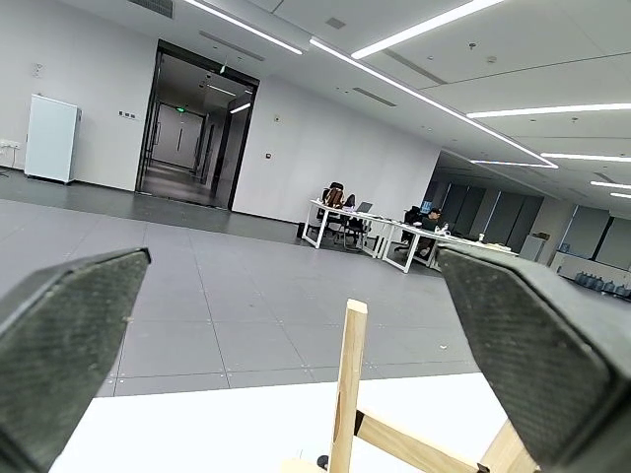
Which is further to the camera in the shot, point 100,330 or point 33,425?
point 100,330

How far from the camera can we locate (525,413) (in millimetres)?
62

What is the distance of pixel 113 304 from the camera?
0.081 meters

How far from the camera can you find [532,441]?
0.060 meters

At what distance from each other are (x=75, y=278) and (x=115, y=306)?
19 millimetres

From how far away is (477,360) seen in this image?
7.8cm

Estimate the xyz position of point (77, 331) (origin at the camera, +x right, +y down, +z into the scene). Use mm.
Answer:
(-52, 19, 67)

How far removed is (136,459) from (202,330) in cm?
152.7

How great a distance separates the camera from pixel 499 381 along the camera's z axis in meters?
0.070

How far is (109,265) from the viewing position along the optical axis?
79 millimetres

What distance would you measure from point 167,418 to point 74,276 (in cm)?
40.9

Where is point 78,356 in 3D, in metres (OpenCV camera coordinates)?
(-0.052, 0.025, 0.067)

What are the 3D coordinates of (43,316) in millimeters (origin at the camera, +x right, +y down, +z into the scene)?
(-51, 13, 56)

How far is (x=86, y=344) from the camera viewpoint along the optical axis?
70 mm

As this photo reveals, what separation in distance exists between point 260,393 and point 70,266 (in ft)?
1.536

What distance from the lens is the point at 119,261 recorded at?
84mm

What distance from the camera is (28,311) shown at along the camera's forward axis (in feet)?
0.175

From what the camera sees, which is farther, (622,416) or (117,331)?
(117,331)

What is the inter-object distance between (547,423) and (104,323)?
0.102 metres
